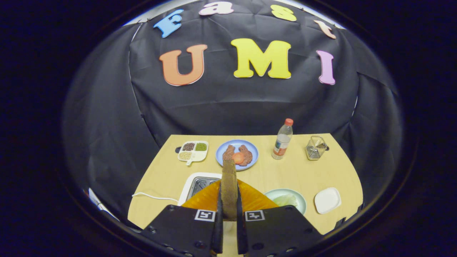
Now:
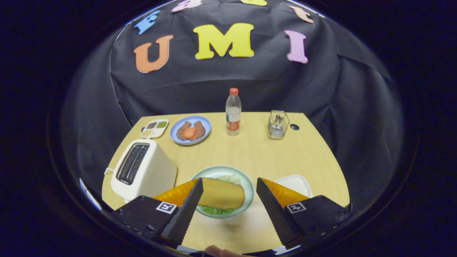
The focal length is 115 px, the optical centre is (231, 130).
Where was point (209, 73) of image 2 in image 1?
[249, 94]
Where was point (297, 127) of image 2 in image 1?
[328, 148]
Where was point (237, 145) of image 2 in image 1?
[285, 168]
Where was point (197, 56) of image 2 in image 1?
[236, 74]
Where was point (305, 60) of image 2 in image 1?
[333, 82]
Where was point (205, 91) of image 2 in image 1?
[243, 111]
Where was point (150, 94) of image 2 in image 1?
[181, 111]
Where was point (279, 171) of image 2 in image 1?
[318, 188]
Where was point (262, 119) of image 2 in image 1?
[299, 142]
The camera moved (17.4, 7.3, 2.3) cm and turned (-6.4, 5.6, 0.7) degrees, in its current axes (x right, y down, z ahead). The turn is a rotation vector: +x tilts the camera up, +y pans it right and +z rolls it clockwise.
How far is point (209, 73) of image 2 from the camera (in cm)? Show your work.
Same point in image 1: (249, 94)
Lens distortion: too large to triangulate
Estimated depth: about 62.3 cm
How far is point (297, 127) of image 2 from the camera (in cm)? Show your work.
Same point in image 1: (328, 148)
Lens distortion: too large to triangulate
Estimated depth: about 55.9 cm
